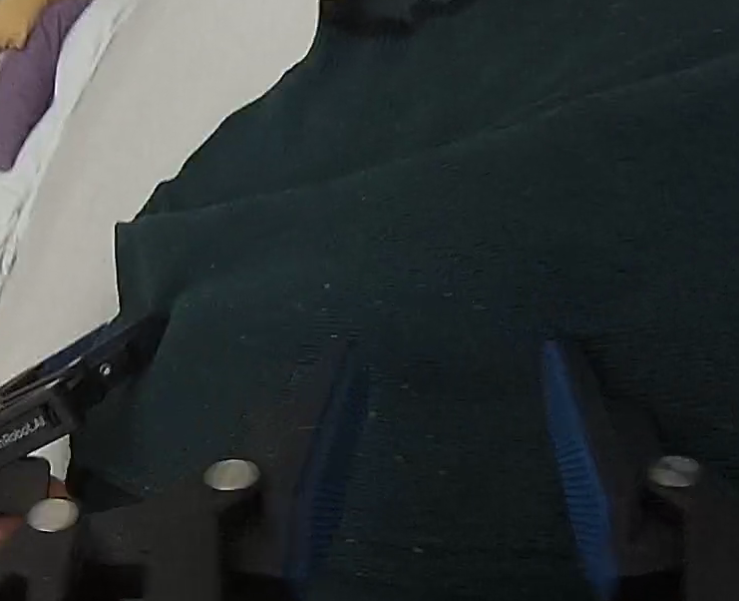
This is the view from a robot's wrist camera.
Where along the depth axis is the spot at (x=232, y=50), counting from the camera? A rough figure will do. 437 mm
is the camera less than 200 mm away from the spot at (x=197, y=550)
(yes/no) Yes
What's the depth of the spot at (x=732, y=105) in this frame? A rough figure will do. 108 mm
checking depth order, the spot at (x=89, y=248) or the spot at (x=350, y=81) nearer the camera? The spot at (x=350, y=81)
